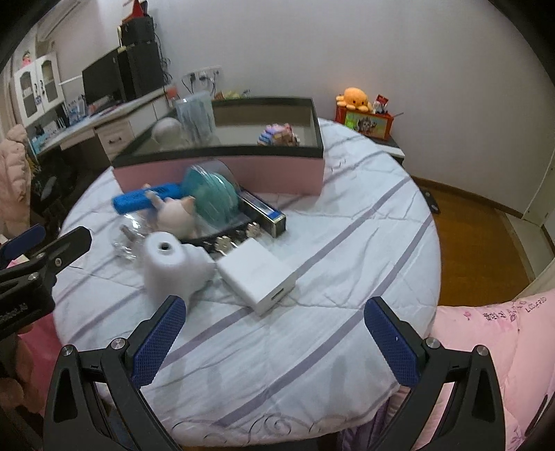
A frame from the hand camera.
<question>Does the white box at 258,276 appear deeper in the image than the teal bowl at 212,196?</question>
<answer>No</answer>
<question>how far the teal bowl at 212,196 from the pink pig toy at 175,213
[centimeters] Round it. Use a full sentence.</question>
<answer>The teal bowl at 212,196 and the pink pig toy at 175,213 are 4 centimetres apart.</answer>
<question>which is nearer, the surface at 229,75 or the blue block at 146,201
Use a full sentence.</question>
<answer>In the depth comparison of the surface at 229,75 and the blue block at 146,201, the closer one is the blue block at 146,201.</answer>
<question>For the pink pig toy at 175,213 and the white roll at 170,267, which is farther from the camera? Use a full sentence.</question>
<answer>Of the pair the pink pig toy at 175,213 and the white roll at 170,267, the one farther out is the pink pig toy.</answer>
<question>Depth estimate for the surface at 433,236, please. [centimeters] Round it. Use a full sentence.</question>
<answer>The z-distance from the camera to the surface at 433,236 is 19 centimetres.</answer>
